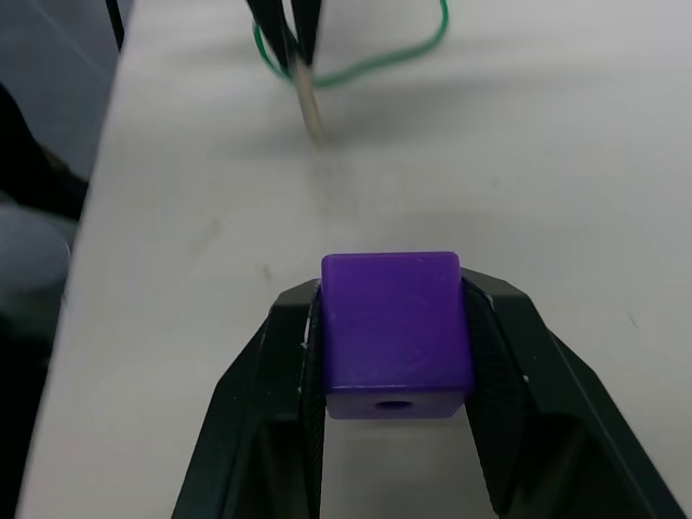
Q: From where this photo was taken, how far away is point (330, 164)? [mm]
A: 149
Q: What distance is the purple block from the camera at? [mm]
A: 79
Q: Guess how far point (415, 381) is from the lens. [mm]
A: 74
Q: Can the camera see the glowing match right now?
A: no
